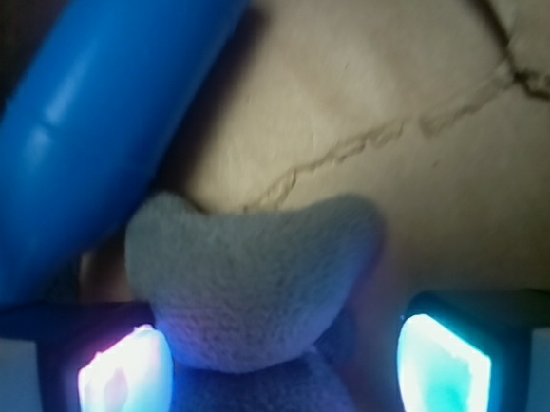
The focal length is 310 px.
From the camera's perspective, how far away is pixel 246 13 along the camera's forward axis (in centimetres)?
8.4

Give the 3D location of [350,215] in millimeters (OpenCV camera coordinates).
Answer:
(18, 2, 77)

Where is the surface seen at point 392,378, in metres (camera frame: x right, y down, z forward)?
(0.031, 0.046, 0.081)

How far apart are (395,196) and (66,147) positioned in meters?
0.08

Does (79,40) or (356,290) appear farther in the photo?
(356,290)

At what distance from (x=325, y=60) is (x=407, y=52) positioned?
2.1cm

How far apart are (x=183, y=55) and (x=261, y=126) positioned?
0.03m

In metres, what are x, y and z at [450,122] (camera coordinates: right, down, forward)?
(0.043, -0.021, 0.077)

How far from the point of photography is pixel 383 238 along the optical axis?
80mm

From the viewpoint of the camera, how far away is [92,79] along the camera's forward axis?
60 mm

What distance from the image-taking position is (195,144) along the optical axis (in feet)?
0.28

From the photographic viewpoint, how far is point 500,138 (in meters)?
0.07

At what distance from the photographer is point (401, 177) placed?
7.9 centimetres

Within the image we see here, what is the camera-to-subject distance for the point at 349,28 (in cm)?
8.0

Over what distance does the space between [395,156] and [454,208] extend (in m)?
0.02

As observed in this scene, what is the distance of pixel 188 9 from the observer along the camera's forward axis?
0.06m

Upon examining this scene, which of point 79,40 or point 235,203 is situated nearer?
point 79,40

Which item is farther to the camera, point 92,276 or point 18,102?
point 92,276

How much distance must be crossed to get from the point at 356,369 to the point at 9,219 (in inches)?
3.63

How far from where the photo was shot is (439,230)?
0.255 ft

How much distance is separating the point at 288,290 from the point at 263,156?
0.116 ft
